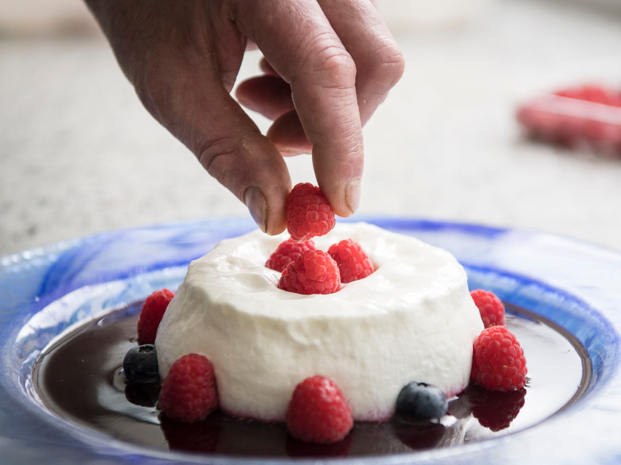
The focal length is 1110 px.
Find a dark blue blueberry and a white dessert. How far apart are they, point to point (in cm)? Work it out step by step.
Dark blue blueberry: pixel (421, 401), depth ≈ 37.0 cm
White dessert: pixel (324, 327), depth ≈ 37.3 cm
Offset in the image plane ≈ 4.1 cm
Depth offset = 37.3 − 37.0 = 0.3 cm
Straight-line distance = √(offset in the image plane² + depth offset²) = √(4.1² + 0.3²) = 4.1 cm
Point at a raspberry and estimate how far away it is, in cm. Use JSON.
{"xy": [318, 411], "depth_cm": 35.3}
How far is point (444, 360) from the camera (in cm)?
39.0
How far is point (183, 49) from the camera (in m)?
0.381
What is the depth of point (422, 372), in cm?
38.6
